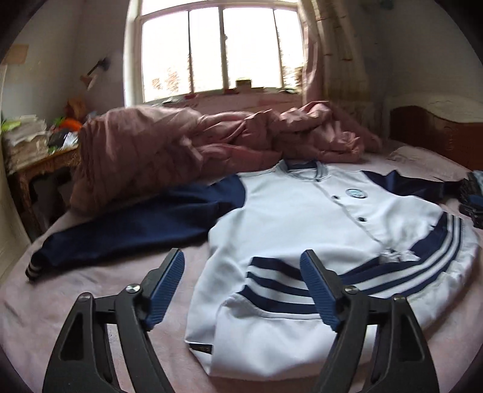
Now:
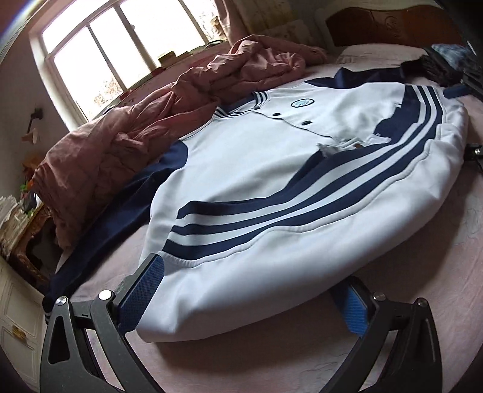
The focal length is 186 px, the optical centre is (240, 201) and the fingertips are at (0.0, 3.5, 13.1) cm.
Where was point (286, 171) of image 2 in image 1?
[346, 260]
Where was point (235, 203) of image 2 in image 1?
[311, 274]
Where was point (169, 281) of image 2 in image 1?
[247, 324]
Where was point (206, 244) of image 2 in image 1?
[282, 301]
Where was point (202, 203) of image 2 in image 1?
[284, 264]
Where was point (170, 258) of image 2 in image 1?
[248, 305]
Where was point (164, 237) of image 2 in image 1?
[229, 277]
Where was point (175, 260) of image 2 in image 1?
[251, 307]
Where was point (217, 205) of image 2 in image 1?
[296, 270]
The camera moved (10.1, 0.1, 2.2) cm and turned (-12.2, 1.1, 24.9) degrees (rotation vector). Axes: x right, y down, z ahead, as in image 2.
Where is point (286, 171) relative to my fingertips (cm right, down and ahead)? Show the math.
Match in image 1: (346, 260)
Lens distortion: too large to triangulate
Depth by eye ≈ 20.0 cm
Right of the camera ≈ 5.2 cm
Down from the camera ≈ -3.3 cm
From the fingertips = (right, down, depth) - fingertips = (5.2, -3.3, 20.0) - (0.0, 3.5, 13.1) = (5.2, -6.8, 6.9) cm
If I closed now, would that point be between the fingertips? no
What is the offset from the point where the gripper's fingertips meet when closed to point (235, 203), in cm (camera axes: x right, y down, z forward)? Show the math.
Match in image 1: (311, 274)
Lens distortion: too large to triangulate
Depth by eye ≈ 17.8 cm
Right of the camera = (x - centre x) * depth / focal length = (235 - 240) * 17.8 / 186 = -0.5 cm
Down from the camera = (y - centre y) * depth / focal length = (203 - 201) * 17.8 / 186 = 0.2 cm
From the fingertips = (right, down, depth) - fingertips = (-0.5, 0.2, 17.8) - (0.0, 3.5, 13.1) = (-0.5, -3.3, 4.7) cm
If I closed now, would that point be between the fingertips? no
